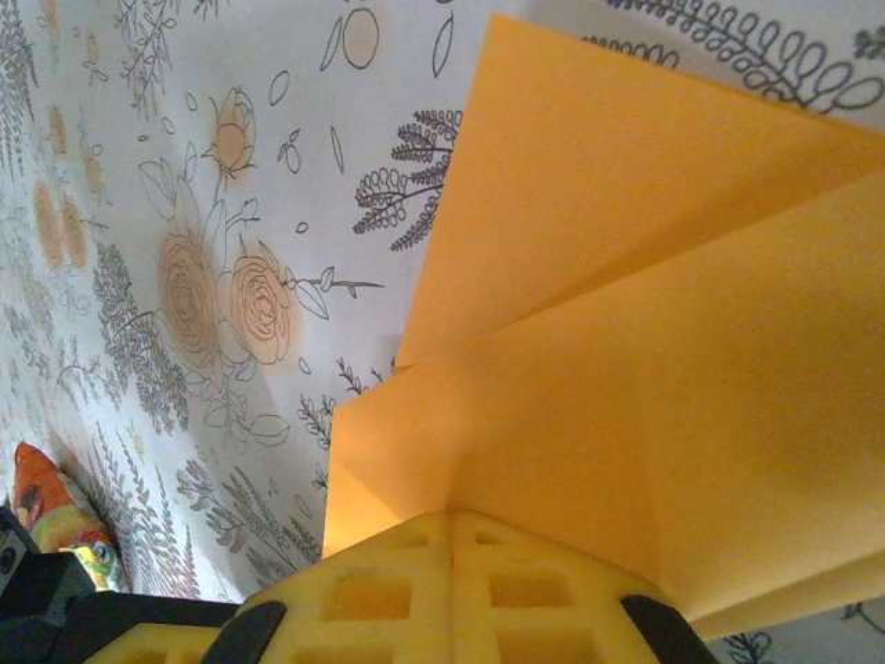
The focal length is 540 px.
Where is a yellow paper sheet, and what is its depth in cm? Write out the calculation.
Position in the image: (681, 422)
Edges: (582, 296), (720, 628)
Apparent size = √((720 - 582)² + (628 - 296)²) = 360 px
Actual size ≈ 4.3 cm
Depth = focal length × actual size / apparent size = 540 × 4.3 / 360 = 6.5 cm
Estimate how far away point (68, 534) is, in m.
0.247
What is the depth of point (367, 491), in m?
0.103
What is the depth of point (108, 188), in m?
0.182
